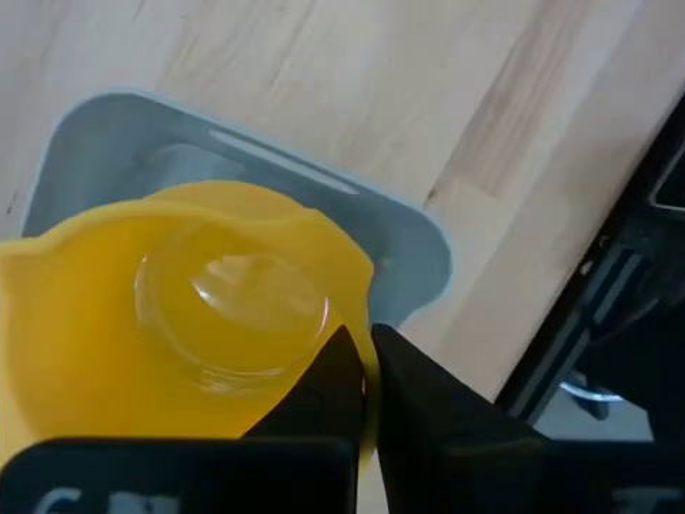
- I want to know how far the yellow measuring cup at (173, 329) is from the camera. Answer in a sentence.
- Along the camera's viewing axis, the yellow measuring cup at (173, 329) is 5.3 in out.
- Measure how far the yellow measuring cup at (173, 329) and pixel (153, 237) are from each other. Answer in a sentence.
- The segment joining the yellow measuring cup at (173, 329) and pixel (153, 237) has a length of 1.1 in.
- Tell me how much more distant pixel (173, 79) is than pixel (153, 237). Answer in a sentence.
- From the camera, pixel (173, 79) is more distant than pixel (153, 237) by 3.7 in.
- I need to know: is pixel (380, 431) nearer the camera than pixel (69, 310) is? (Y/N)
- Y
